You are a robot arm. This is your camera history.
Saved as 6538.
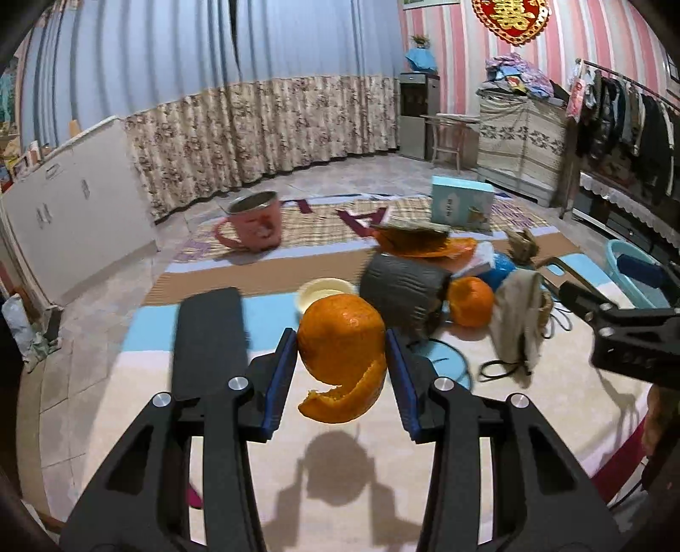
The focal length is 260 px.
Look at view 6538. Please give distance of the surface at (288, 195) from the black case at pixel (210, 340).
1857 millimetres

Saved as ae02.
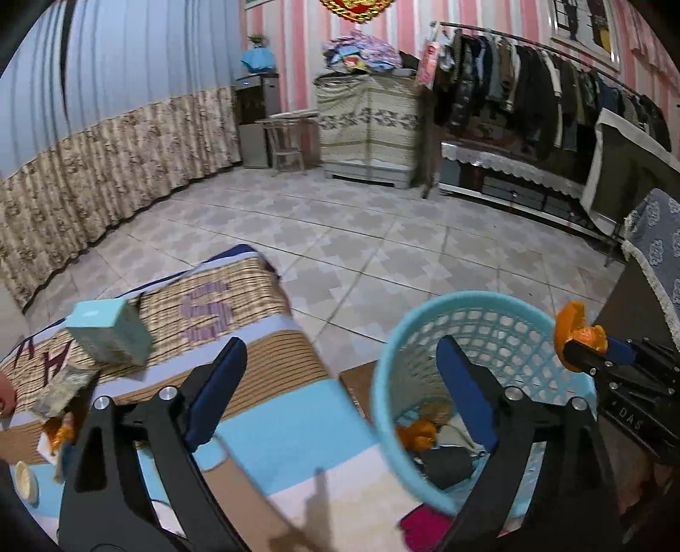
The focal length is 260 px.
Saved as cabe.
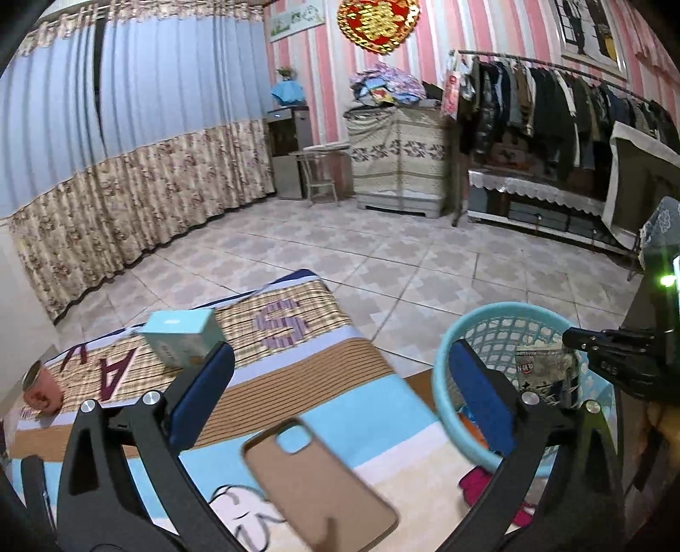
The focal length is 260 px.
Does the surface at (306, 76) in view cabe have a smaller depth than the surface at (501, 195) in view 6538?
No

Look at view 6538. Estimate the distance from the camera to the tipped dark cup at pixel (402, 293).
211 millimetres

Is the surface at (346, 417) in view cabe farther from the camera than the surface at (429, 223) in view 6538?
No

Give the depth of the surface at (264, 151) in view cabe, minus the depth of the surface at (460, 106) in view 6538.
473 millimetres

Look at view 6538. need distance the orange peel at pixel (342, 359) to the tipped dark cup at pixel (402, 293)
119 millimetres

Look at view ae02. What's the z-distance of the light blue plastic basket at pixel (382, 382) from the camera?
198 millimetres

